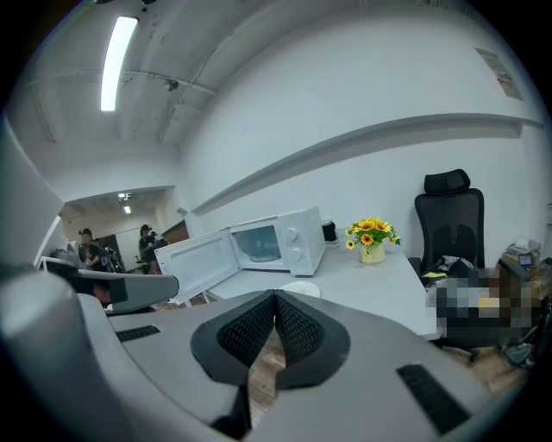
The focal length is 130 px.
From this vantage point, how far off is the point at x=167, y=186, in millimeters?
2213 mm
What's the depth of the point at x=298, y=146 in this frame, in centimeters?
101.2 cm
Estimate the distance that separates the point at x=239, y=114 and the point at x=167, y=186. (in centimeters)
212.9 cm
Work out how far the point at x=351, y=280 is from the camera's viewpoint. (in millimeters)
383 mm
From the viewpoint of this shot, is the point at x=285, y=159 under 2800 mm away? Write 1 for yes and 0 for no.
1
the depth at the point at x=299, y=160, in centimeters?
117.6 cm
